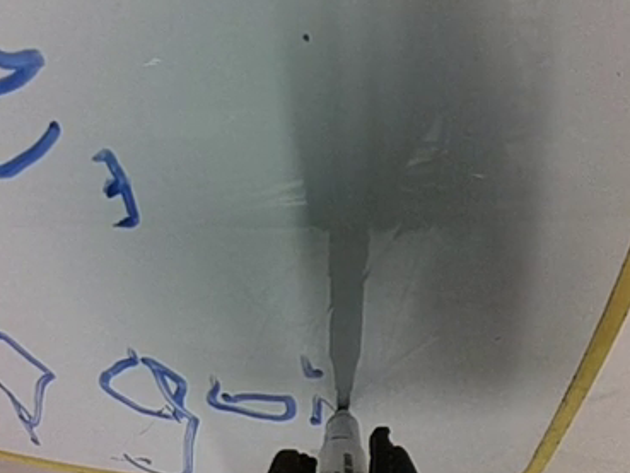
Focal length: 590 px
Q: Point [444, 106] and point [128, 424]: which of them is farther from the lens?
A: point [128, 424]
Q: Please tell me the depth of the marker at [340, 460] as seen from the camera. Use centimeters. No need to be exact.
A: about 9 centimeters
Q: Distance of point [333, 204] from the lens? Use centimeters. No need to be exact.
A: about 10 centimeters
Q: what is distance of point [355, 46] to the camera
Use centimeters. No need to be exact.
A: about 8 centimeters
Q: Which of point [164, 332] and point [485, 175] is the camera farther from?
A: point [164, 332]
